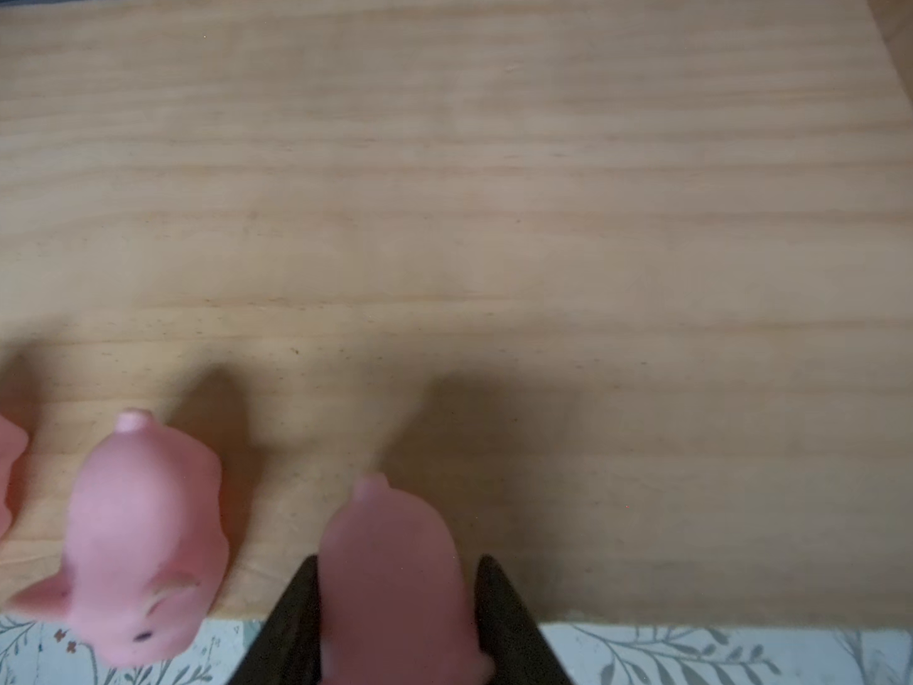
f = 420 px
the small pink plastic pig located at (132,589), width 3.5cm
